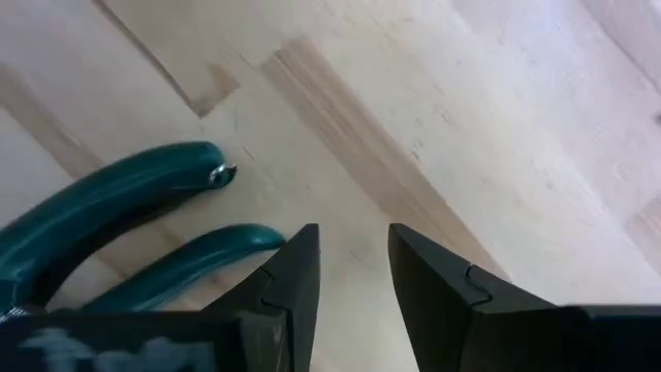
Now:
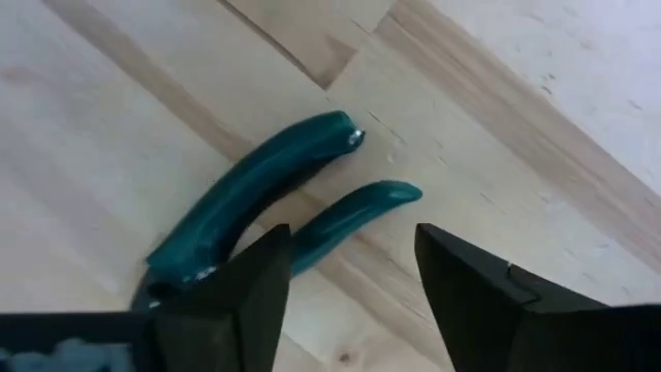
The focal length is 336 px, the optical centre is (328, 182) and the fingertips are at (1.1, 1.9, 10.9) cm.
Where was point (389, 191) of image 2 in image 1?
[252, 236]
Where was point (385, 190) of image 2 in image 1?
[247, 234]
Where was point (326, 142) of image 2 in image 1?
[192, 172]
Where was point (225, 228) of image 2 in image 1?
[45, 260]
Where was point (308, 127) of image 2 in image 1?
[173, 153]
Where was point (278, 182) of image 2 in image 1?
[129, 209]
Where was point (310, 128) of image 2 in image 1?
[175, 154]
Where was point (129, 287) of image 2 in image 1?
out of view
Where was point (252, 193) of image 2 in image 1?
[92, 218]
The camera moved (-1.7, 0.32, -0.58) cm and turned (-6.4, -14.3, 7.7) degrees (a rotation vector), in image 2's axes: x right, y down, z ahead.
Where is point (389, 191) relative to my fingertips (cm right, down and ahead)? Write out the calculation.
Same point in image 1: (252, 236)
Lens distortion: small
Corrected for the turn = (252, 236) rotated by (6.4, 14.3, -7.7) degrees = (342, 201)
Parallax in x = 342 - 389 = -47 px
Pixels from centre = 342 - 328 = 14 px
Depth = (focal length * move right - pixels from centre * move ahead) / parallax = (336 * (-1.7) - 14 * (-0.58)) / (-47) = (-571.2 - (-8.12)) / (-47) = -563.08 / (-47) = 12.0 cm
Right of the camera = (x - centre x) * depth / focal length = (389 - 328) * 12.0 / 336 = 2.2 cm
Down from the camera = (y - centre y) * depth / focal length = (191 - 182) * 12.0 / 336 = 0.3 cm
From the fingertips = (right, down, depth) - fingertips = (2.2, 0.3, 12.0) - (1.1, 1.9, 10.9) = (1.1, -1.6, 1.1) cm
Between the fingers? no
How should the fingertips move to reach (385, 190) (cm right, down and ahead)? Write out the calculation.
Same point in image 1: (247, 234)
Lens distortion: small
Corrected for the turn = (247, 234) rotated by (6.4, 14.3, -7.7) degrees = (338, 200)
Parallax in x = 338 - 385 = -47 px
Pixels from centre = 338 - 328 = 10 px
Depth = (focal length * move right - pixels from centre * move ahead) / parallax = (336 * (-1.7) - 10 * (-0.58)) / (-47) = (-571.2 - (-5.8)) / (-47) = -565.4 / (-47) = 12.0 cm
Right of the camera = (x - centre x) * depth / focal length = (385 - 328) * 12.0 / 336 = 2.0 cm
Down from the camera = (y - centre y) * depth / focal length = (190 - 182) * 12.0 / 336 = 0.3 cm
From the fingertips = (right, down, depth) - fingertips = (2.0, 0.3, 12.0) - (1.1, 1.9, 10.9) = (0.9, -1.6, 1.1) cm
Between the fingers? no
